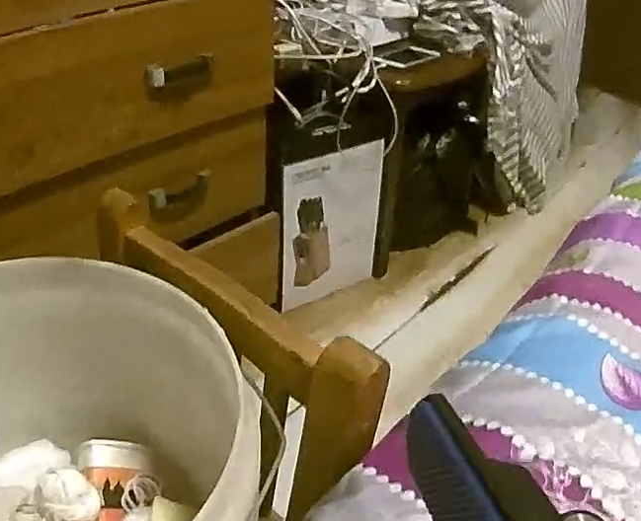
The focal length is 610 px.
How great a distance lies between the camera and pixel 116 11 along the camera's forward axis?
0.66 metres

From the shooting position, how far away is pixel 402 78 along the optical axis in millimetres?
1069

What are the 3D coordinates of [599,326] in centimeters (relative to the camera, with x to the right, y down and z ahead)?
(19.4, 4.5, 38.7)

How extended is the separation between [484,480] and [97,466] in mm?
354

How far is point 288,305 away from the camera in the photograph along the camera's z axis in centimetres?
114.8

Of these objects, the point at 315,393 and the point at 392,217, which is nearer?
the point at 315,393

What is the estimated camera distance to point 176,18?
72.0cm

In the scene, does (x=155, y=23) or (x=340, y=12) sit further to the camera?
(x=340, y=12)

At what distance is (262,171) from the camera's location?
976 millimetres

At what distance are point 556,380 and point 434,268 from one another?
976 millimetres

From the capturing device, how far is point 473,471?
0.328 feet

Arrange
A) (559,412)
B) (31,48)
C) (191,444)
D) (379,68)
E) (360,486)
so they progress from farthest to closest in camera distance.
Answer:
(379,68), (31,48), (191,444), (559,412), (360,486)

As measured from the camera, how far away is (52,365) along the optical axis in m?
0.38

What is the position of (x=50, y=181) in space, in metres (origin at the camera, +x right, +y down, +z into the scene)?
(-0.328, -0.098, 0.690)

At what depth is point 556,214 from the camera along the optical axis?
1.55 metres

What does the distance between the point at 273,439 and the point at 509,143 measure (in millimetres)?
1161

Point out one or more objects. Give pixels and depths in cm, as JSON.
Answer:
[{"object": "wooden chair", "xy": [327, 366], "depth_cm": 30.9}]

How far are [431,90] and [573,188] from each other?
0.78 metres
